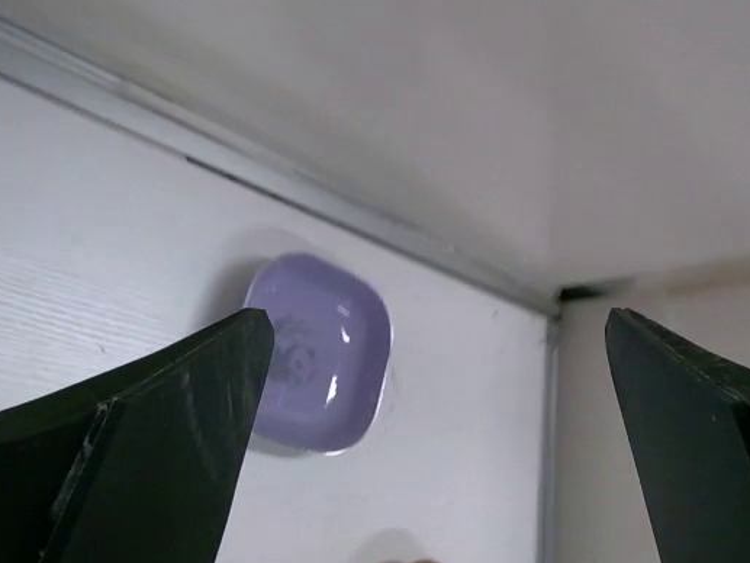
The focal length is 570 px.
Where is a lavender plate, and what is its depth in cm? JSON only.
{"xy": [332, 333], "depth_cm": 47.6}
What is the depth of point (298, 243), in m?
0.466
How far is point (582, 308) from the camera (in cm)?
80.7
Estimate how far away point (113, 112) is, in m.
0.371
